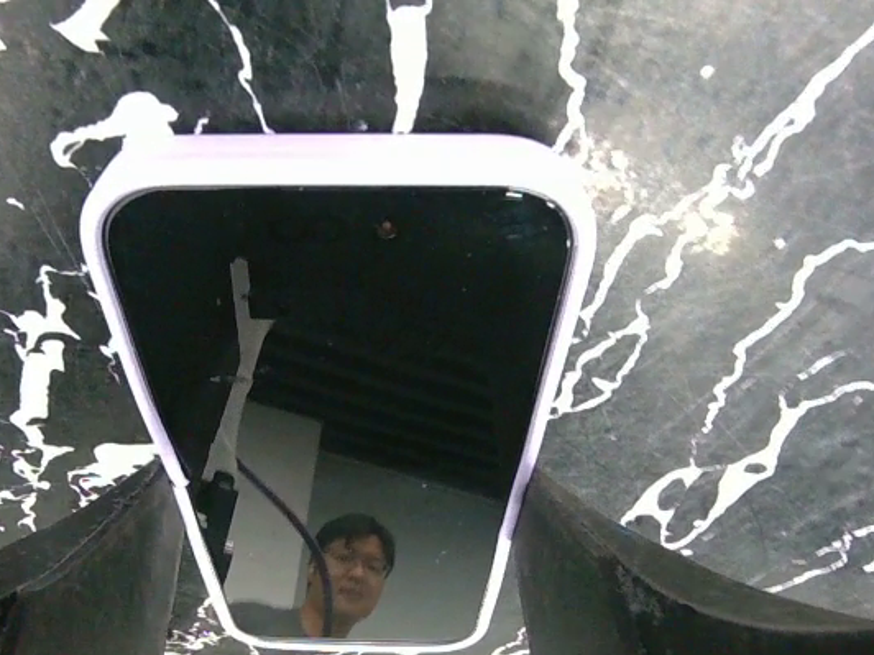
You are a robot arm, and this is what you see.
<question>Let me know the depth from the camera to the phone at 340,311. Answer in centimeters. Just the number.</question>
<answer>10.5</answer>
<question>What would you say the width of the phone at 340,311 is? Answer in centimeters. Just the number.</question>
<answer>7.6</answer>
